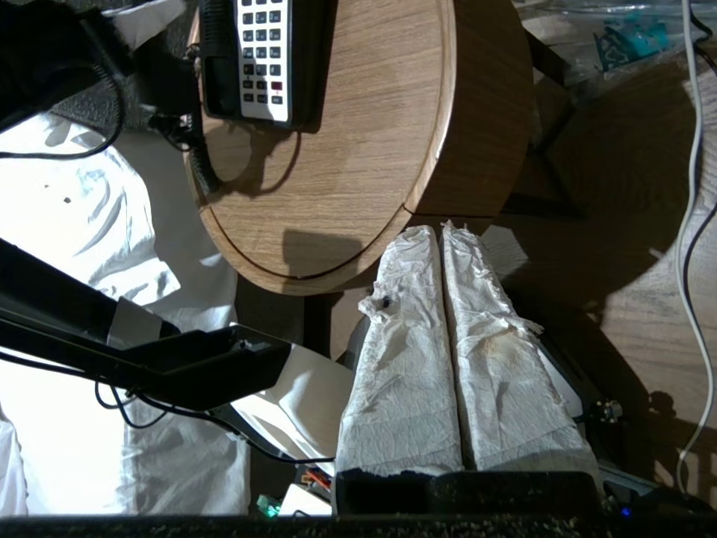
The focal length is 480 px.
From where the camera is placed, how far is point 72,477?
107.9 cm

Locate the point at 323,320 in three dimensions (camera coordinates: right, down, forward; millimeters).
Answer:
(-97, 142, 1316)

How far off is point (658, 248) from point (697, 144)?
0.581ft

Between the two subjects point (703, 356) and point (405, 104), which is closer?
point (405, 104)

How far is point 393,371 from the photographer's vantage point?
80mm

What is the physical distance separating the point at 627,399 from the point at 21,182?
113.0 cm

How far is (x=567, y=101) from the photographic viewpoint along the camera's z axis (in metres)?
0.837

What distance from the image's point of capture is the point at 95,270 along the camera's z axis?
85.5 centimetres

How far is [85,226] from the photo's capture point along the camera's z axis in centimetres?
84.8

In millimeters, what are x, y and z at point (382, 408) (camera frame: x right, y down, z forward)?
(4, 22, 75)

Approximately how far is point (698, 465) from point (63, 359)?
0.944 m

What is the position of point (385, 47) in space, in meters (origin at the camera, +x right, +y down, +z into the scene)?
(0.022, -0.182, 0.393)

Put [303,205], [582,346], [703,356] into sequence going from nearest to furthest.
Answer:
[303,205]
[703,356]
[582,346]

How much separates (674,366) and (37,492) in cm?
150.2

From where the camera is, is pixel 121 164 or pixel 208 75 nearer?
pixel 208 75

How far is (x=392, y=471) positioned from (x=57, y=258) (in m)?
0.940

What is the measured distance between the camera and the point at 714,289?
73.0 cm

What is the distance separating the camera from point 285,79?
0.445 m

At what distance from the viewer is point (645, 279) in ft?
2.624

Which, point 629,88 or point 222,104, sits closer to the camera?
point 222,104

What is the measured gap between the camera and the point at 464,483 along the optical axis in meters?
0.063

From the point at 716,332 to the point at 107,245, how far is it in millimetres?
1038

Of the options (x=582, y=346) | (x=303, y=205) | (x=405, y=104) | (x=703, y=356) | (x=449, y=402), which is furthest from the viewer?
(x=582, y=346)
